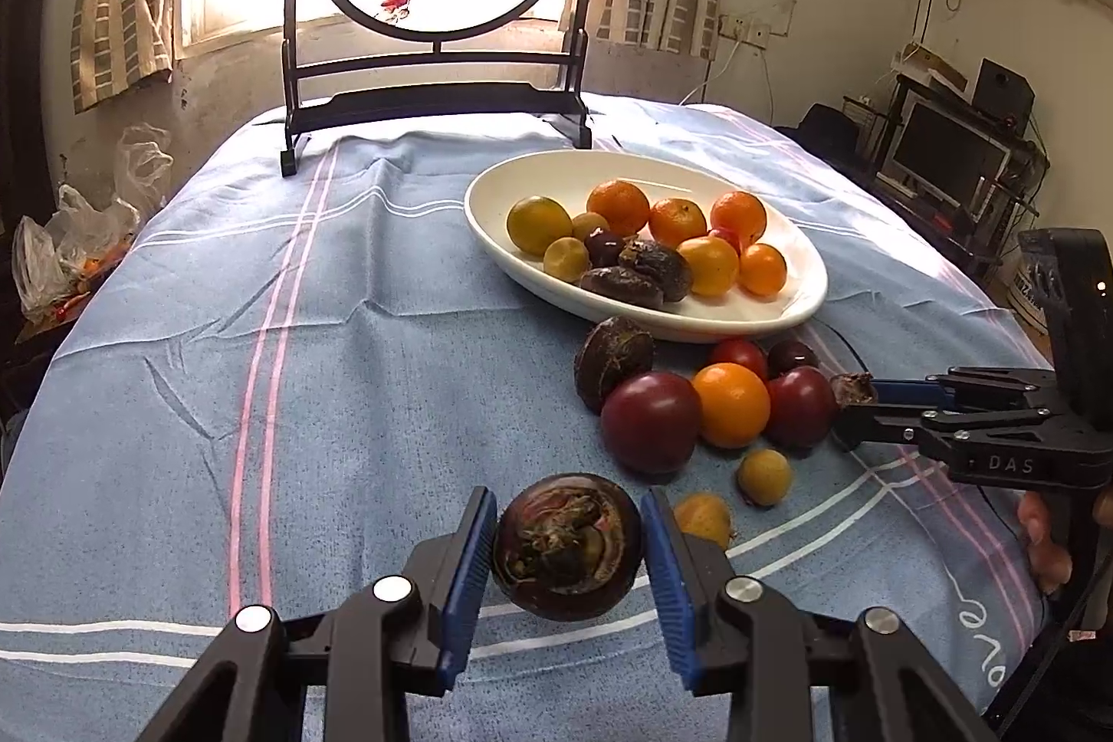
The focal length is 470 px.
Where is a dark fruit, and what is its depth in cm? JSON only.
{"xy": [565, 553], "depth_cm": 10.0}
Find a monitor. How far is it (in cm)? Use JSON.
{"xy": [931, 155], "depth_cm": 111.2}
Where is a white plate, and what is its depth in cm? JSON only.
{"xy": [565, 176], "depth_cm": 37.1}
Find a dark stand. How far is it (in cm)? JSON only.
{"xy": [561, 104], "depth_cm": 52.0}
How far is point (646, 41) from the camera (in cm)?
93.0
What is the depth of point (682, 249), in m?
0.275
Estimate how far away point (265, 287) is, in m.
0.249
